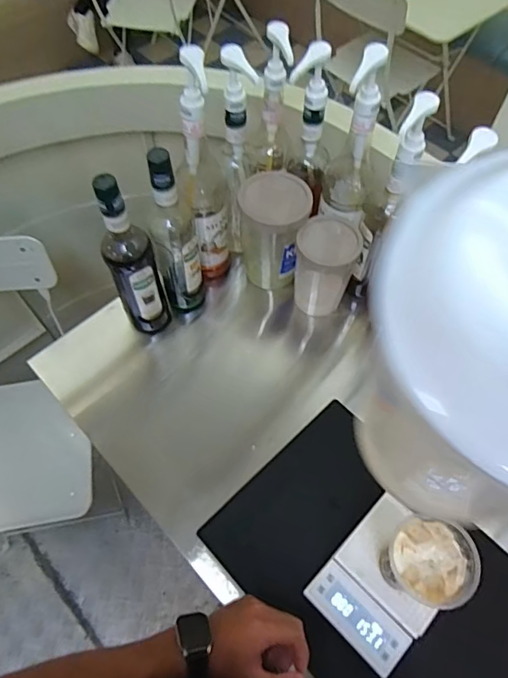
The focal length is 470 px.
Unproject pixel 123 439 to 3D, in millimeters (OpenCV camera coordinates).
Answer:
(-249, 191, 887)

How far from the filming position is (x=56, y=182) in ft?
3.277

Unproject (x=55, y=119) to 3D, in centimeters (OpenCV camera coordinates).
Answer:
(-36.1, -39.7, 84.4)

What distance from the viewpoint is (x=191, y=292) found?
31.92 inches

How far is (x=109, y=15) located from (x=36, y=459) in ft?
6.304

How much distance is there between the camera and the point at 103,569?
53.74 inches

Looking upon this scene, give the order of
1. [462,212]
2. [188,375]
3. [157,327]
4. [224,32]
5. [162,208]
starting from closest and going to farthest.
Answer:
[462,212], [162,208], [157,327], [188,375], [224,32]

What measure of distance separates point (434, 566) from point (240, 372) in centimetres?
74.9

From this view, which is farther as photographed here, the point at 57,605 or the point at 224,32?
the point at 224,32

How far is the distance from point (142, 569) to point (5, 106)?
122.2 centimetres

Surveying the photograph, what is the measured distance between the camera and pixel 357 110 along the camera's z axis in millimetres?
629

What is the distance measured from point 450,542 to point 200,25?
101.70 inches

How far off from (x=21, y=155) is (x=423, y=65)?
1.626 meters

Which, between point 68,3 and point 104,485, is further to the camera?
point 68,3

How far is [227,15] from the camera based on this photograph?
90.42 inches

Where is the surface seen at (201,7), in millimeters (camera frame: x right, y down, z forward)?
(-256, -1607, 2271)

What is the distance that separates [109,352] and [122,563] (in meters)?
0.835

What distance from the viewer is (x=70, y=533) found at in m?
1.402

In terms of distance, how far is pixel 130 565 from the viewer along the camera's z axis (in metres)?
1.372

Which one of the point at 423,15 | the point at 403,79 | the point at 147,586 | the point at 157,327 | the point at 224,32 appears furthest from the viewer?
the point at 224,32

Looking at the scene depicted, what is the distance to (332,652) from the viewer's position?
2.160 ft

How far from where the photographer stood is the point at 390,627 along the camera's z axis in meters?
0.586

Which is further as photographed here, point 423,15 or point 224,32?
point 224,32
